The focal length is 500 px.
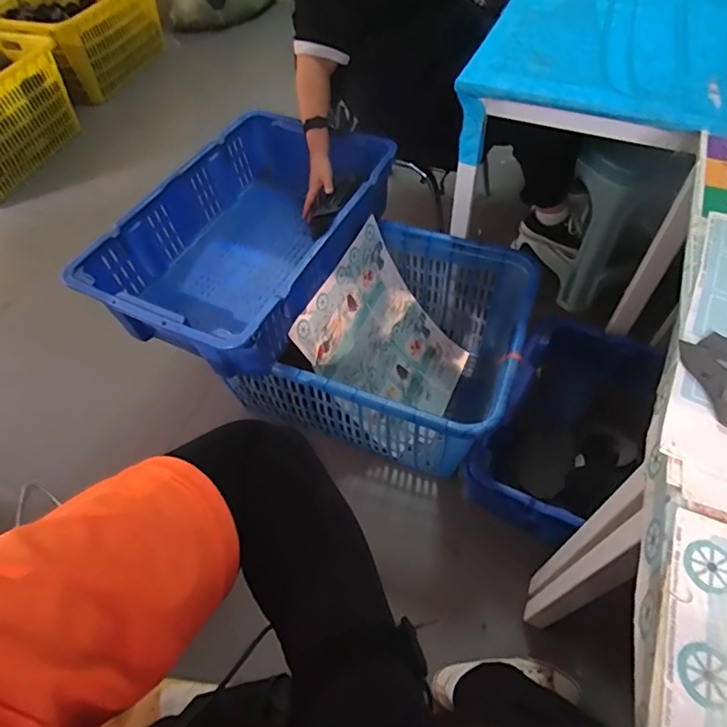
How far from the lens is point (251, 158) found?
51.98 inches

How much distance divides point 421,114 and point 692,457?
109.9 centimetres

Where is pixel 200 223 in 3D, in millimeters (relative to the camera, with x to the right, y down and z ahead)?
(-415, -358, 1248)

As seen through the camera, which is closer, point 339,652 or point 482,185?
point 339,652

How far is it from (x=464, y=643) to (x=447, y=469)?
0.381 meters

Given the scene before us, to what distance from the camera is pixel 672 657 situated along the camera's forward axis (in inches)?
15.11

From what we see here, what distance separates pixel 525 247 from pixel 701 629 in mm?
1426

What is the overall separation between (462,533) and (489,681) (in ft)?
1.285

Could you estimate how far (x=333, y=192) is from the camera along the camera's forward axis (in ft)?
3.765

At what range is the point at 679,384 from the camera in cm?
50.3

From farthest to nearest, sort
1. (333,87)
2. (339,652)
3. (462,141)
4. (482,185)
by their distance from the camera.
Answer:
1. (482,185)
2. (333,87)
3. (462,141)
4. (339,652)

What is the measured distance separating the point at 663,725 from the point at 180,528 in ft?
1.179

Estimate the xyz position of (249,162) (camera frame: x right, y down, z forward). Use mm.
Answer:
(-311, -549, 1324)

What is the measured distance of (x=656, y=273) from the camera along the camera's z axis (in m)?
1.007

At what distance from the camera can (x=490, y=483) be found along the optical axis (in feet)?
3.441

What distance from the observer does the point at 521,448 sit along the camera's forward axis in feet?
3.777

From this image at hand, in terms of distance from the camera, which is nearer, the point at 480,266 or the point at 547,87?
the point at 547,87

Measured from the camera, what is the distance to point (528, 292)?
1.144 metres

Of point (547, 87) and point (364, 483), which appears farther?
point (364, 483)

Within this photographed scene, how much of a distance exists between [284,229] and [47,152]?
5.488 feet

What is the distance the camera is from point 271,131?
1274 millimetres

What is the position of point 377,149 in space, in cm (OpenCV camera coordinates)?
(3.3, -51.1, 115.7)

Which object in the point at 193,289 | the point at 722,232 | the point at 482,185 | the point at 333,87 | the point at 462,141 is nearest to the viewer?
the point at 722,232
